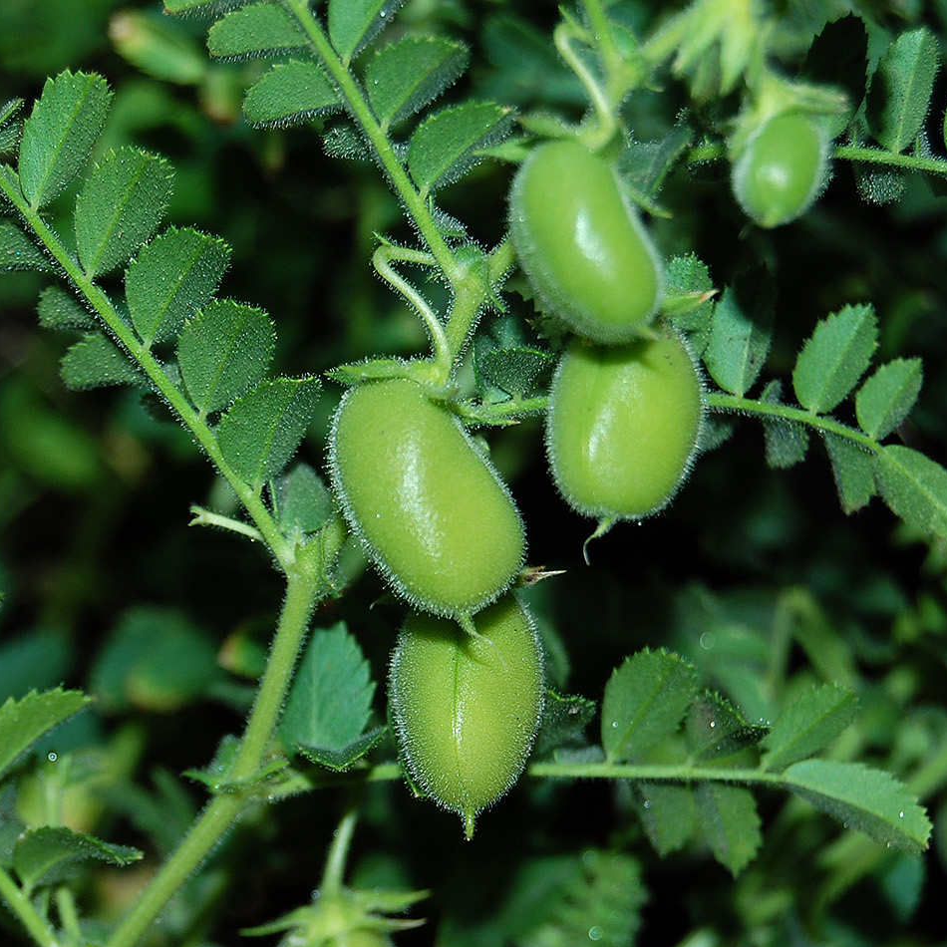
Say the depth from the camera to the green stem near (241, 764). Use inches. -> Seen from the camera, the green stem near (241, 764) lies at a depth of 8.0 inches.
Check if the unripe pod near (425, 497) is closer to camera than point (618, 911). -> yes
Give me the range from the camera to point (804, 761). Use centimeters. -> The camera is separated from point (804, 761) by 20.9 centimeters.
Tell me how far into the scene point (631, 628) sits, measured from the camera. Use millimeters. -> From the lens, point (631, 628) is about 249 millimeters away.
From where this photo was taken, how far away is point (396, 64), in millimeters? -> Point (396, 64) has a depth from the camera of 192 millimeters.
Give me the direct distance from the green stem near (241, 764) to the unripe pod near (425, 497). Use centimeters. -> A string stretched from the green stem near (241, 764) to the unripe pod near (425, 497) would measure 3.7 centimeters.
